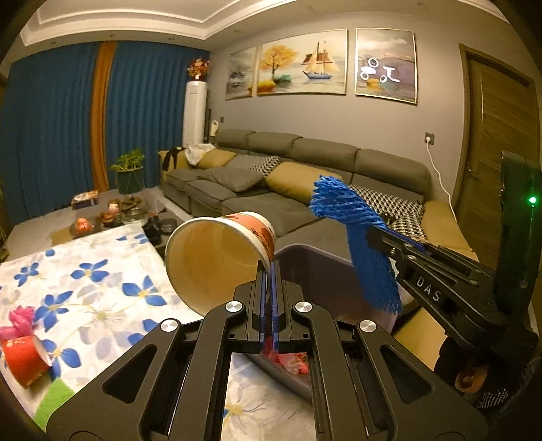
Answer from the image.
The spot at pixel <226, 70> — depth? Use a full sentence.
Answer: In camera coordinates, the spot at pixel <226, 70> has a depth of 102.7 inches.
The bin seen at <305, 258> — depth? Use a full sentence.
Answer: In camera coordinates, the bin seen at <305, 258> has a depth of 15.6 inches.
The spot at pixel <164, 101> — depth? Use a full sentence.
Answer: In camera coordinates, the spot at pixel <164, 101> has a depth of 104.2 inches.
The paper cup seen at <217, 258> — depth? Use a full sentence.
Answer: In camera coordinates, the paper cup seen at <217, 258> has a depth of 6.3 inches.
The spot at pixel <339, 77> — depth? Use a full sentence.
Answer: In camera coordinates, the spot at pixel <339, 77> has a depth of 64.1 inches.
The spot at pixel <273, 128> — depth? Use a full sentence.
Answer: In camera coordinates, the spot at pixel <273, 128> has a depth of 92.5 inches.
